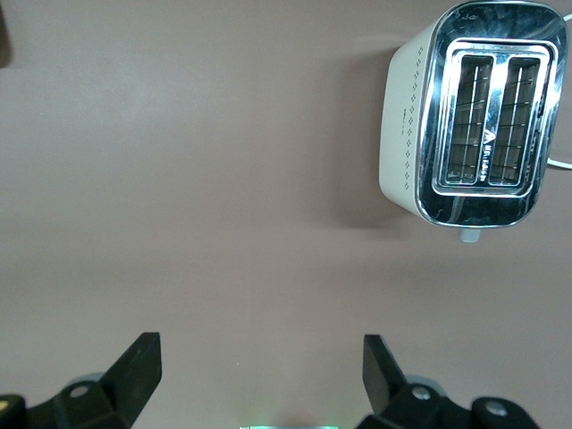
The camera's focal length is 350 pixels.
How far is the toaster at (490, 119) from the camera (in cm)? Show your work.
Actual span ≈ 21.1 cm
Endpoints: (385, 101), (553, 131)
Span in pixels = √((553 - 385)² + (131 - 101)²) = 171 px
Distance = focal length × actual span / span in pixels = 350 × 21.1 / 171 = 43.2 cm
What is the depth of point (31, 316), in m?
0.609
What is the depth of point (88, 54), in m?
0.521
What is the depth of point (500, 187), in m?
0.402
